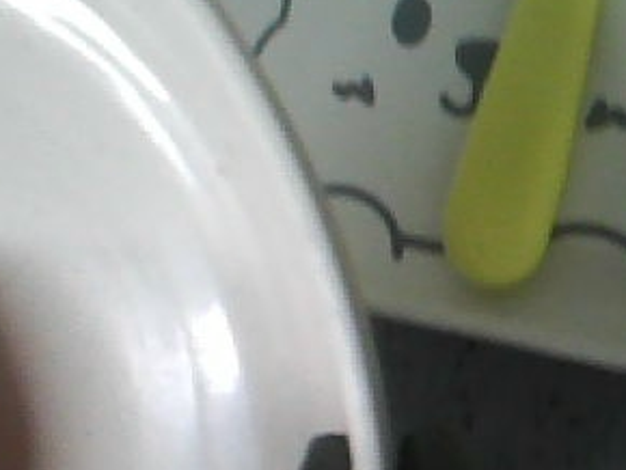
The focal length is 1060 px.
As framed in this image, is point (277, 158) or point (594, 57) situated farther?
point (594, 57)

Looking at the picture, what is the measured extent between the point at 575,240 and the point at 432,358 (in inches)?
1.61

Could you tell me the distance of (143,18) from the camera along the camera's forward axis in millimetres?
131

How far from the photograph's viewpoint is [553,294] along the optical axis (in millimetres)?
203

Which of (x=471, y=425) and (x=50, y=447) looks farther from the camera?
(x=471, y=425)

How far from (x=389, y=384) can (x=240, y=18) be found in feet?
0.298

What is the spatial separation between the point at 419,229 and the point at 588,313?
0.133 feet

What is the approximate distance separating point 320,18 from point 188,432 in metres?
0.122

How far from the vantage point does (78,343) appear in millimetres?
147

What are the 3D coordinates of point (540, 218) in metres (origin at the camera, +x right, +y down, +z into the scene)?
(0.044, -0.003, 0.204)

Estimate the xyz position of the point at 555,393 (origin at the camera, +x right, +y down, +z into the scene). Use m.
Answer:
(0.048, 0.032, 0.210)

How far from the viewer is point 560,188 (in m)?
0.203

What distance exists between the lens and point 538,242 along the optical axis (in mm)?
204

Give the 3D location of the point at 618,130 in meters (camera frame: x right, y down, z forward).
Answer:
(0.058, -0.020, 0.201)

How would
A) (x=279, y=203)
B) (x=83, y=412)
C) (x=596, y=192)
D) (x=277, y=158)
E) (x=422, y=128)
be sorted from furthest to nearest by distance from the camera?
(x=422, y=128), (x=596, y=192), (x=83, y=412), (x=279, y=203), (x=277, y=158)

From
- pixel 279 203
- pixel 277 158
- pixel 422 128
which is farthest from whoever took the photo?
pixel 422 128

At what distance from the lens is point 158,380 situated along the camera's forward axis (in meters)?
0.142

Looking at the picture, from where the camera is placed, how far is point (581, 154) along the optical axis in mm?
204

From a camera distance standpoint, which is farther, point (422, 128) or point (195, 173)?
point (422, 128)

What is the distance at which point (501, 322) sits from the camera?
8.11 inches

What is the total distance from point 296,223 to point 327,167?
124mm

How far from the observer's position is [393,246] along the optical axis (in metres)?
0.223

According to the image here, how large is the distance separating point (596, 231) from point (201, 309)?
9.4cm
